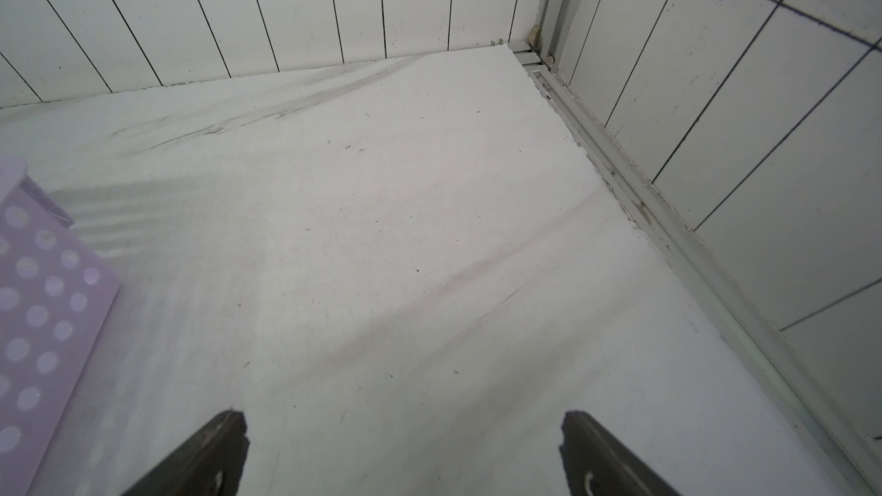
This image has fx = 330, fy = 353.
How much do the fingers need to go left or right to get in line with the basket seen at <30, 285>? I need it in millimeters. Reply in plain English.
The arm's lateral step to align the jaws with the basket seen at <30, 285> is 170 mm left.

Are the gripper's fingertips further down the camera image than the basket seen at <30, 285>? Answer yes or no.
Yes.

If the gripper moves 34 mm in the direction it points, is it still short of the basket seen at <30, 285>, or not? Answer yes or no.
Yes

